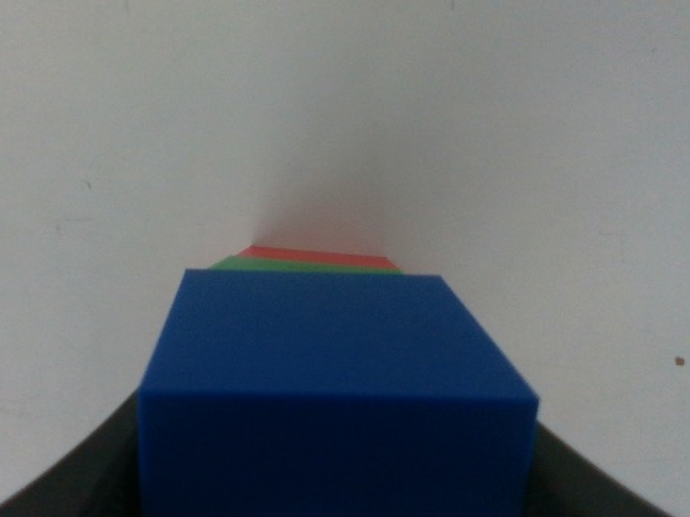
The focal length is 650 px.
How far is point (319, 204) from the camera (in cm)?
23.4
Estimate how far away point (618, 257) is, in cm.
23.3
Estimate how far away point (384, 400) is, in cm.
9.3
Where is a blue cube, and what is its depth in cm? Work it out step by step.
Position in the image: (338, 403)
Endpoints: (139, 394), (534, 394)
Size in the image = 534 - 139 = 395 px
Physical size ≈ 5.8 cm
Distance from the camera = focal length * physical size / size in the image = 650 * 5.8 / 395 = 9.5 cm
